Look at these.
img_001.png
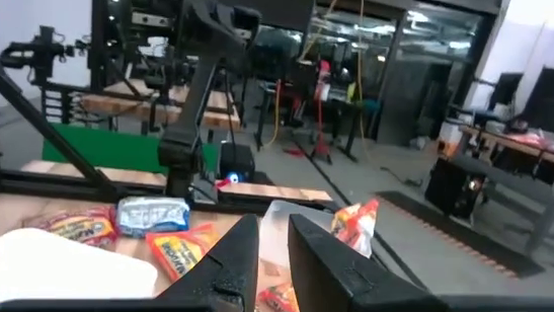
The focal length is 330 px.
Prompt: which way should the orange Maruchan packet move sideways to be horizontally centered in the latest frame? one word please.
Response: right

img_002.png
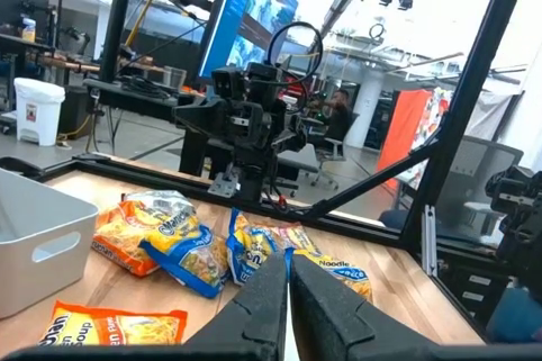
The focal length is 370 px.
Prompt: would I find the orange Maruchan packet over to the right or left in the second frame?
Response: left

